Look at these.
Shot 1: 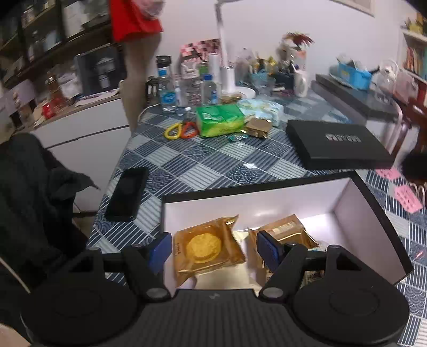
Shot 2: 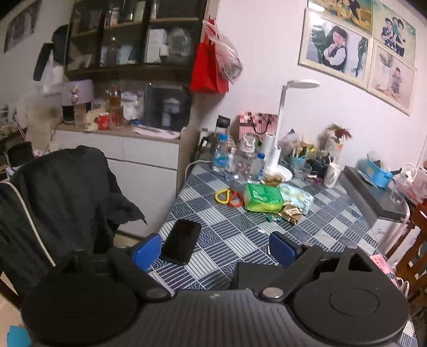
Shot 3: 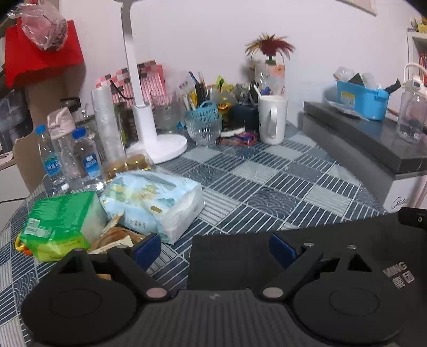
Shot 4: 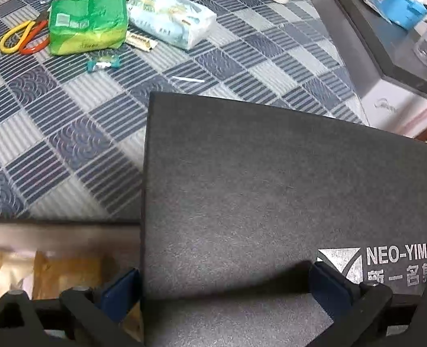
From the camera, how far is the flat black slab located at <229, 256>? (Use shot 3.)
19.7 cm, roughly.

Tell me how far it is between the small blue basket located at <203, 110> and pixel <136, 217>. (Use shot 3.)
About 40.0 cm.

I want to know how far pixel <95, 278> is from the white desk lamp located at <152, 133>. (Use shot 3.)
Roughly 51.6 cm.

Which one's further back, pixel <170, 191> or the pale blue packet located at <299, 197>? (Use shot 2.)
Pixel <170, 191> is the farther one.

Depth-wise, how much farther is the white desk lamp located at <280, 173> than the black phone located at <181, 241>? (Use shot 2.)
Something like 38.6 cm.

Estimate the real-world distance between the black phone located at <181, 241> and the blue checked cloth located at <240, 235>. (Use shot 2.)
They're about 18.4 cm apart.

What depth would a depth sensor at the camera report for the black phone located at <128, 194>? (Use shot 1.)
Maybe 42.7 cm.

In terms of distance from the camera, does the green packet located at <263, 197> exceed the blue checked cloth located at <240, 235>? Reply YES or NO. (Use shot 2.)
YES.

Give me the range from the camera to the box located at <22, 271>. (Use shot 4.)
25.6 cm or so.

